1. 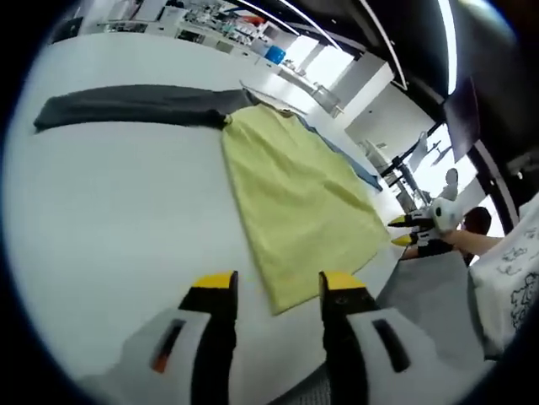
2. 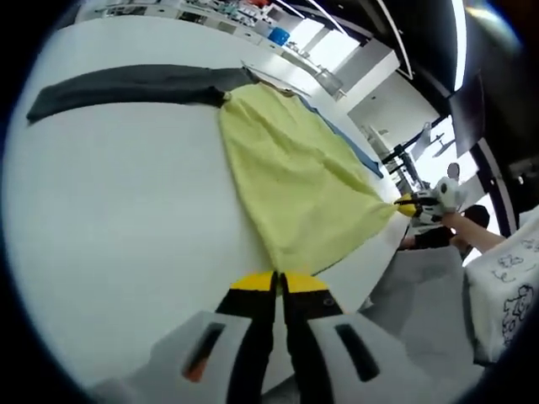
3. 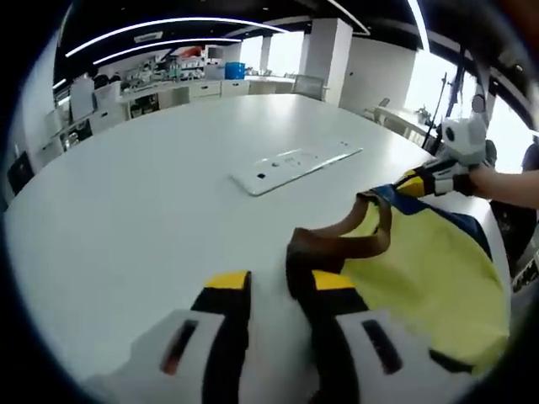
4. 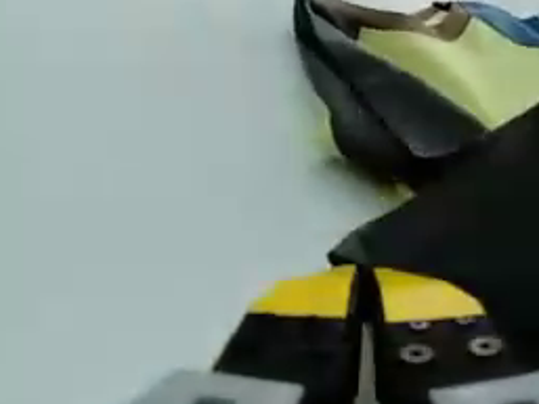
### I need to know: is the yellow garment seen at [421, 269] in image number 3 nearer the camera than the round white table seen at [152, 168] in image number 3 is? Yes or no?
Yes.

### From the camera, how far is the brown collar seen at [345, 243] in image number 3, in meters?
0.137 meters.

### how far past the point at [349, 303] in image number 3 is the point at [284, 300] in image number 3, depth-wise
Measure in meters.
0.044 meters.

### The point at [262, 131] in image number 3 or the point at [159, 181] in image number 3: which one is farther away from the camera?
The point at [262, 131] in image number 3.

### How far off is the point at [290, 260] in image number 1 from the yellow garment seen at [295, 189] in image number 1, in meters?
0.101 meters.

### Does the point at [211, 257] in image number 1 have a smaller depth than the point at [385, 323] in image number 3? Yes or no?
No.

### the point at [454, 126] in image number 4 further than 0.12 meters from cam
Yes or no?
Yes.

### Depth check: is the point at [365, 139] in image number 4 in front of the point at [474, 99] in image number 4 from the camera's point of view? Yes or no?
Yes.

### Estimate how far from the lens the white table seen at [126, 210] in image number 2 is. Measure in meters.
0.089 meters.

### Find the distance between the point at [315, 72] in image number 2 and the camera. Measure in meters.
2.639 meters.

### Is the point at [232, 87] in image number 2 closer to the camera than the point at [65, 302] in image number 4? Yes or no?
No.

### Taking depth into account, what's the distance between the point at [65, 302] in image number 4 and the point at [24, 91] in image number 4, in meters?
0.142 meters.

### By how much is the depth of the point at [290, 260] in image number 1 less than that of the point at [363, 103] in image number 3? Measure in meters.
3.829 meters.

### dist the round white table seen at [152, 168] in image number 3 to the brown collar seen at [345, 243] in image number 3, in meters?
0.277 meters.

